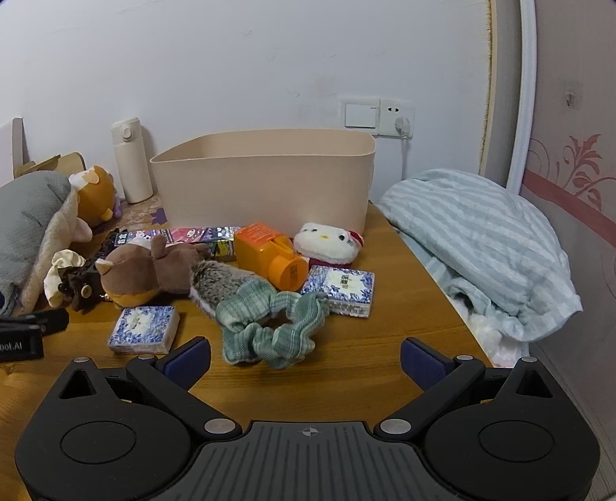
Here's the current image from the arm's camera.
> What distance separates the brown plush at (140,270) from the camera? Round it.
24 cm.
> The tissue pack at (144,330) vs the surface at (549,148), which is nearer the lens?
The tissue pack at (144,330).
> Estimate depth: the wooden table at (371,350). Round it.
23 cm.
